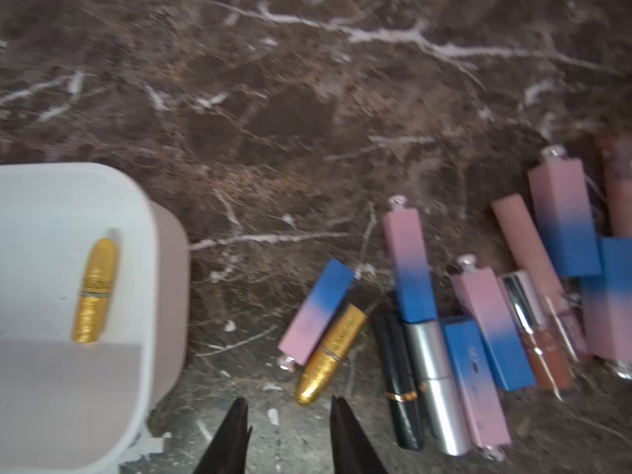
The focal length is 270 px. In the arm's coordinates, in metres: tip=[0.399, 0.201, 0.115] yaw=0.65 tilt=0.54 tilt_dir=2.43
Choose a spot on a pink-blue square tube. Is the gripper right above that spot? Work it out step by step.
Pink-blue square tube: pixel (314, 313)
Where the gripper would land: (304, 326)
Offset right in the image ≈ 0.007 m
Offset up in the image ≈ 0.008 m
Image right, in the arm's axes = (cos(yaw), sin(yaw)) = (cos(0.65), sin(0.65)) = (0.796, 0.605)
Image up, in the arm's axes = (-sin(yaw), cos(yaw)) = (-0.605, 0.796)
Move = offset right × image right + offset up × image up = 0.007 × (0.796, 0.605) + 0.008 × (-0.605, 0.796) = (0.001, 0.011) m
Goal = tip + move = (0.399, 0.201) + (0.001, 0.011) = (0.400, 0.212) m
Length of the move = √(0.001² + 0.011²) = 0.011 m
Lined up (within 0.02 m)? 0.011 < 0.02, so yes
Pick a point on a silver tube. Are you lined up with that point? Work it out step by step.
Silver tube: pixel (433, 378)
Where the gripper would land: (304, 326)
Offset right in the image ≈ 0.081 m
Offset up in the image ≈ -0.027 m
Image right, in the arm's axes = (cos(yaw), sin(yaw)) = (cos(0.65), sin(0.65)) = (0.796, 0.605)
Image up, in the arm's axes = (-sin(yaw), cos(yaw)) = (-0.605, 0.796)
Move = offset right × image right + offset up × image up = 0.081 × (0.796, 0.605) + (-0.027) × (-0.605, 0.796) = (0.081, 0.028) m
Goal = tip + move = (0.399, 0.201) + (0.081, 0.028) = (0.480, 0.229) m
Length of the move = √(0.081² + 0.028²) = 0.086 m
Lined up (within 0.02 m)? 0.086 ≥ 0.02, so no
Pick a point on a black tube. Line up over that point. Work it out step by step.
Black tube: pixel (401, 386)
Where the gripper would land: (304, 326)
Offset right in the image ≈ 0.062 m
Offset up in the image ≈ -0.034 m
Image right, in the arm's axes = (cos(yaw), sin(yaw)) = (cos(0.65), sin(0.65)) = (0.796, 0.605)
Image up, in the arm's axes = (-sin(yaw), cos(yaw)) = (-0.605, 0.796)
Move = offset right × image right + offset up × image up = 0.062 × (0.796, 0.605) + (-0.034) × (-0.605, 0.796) = (0.070, 0.010) m
Goal = tip + move = (0.399, 0.201) + (0.070, 0.010) = (0.469, 0.211) m
Length of the move = √(0.070² + 0.010²) = 0.071 m
Lined up already (within 0.02 m)? 0.071 ≥ 0.02, so no
